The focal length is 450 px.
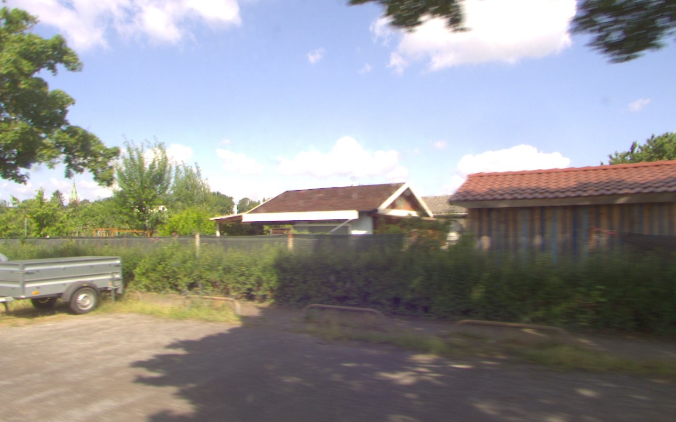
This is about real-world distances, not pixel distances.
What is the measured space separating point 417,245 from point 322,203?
14.7ft

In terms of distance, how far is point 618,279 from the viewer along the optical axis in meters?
7.42

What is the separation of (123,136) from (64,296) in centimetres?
1155

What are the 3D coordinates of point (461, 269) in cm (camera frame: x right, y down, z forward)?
(230, 105, 855)

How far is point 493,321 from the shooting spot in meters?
8.15

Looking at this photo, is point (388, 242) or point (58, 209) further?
point (58, 209)

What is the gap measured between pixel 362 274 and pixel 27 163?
7971 mm

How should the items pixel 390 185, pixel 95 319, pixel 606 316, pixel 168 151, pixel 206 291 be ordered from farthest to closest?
1. pixel 168 151
2. pixel 390 185
3. pixel 206 291
4. pixel 95 319
5. pixel 606 316

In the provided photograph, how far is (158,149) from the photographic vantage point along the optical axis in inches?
766

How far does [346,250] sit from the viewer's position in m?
10.3

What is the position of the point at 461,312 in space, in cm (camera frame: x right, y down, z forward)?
(235, 186, 867)

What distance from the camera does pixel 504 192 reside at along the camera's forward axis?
10.8 metres

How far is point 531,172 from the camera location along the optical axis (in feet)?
40.0

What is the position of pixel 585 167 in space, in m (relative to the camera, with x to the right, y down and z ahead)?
(6.13, -1.02, 11.65)

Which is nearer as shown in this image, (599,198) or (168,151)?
(599,198)

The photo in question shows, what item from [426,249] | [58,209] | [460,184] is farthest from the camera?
[58,209]

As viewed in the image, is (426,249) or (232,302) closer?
(232,302)

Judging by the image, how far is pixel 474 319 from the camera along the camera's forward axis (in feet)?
26.7

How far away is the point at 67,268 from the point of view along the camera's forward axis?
8.75 m

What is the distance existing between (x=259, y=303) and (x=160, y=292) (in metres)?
3.52

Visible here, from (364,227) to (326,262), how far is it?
9.68 ft

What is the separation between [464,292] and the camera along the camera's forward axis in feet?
27.6

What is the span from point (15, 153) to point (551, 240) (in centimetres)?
1271
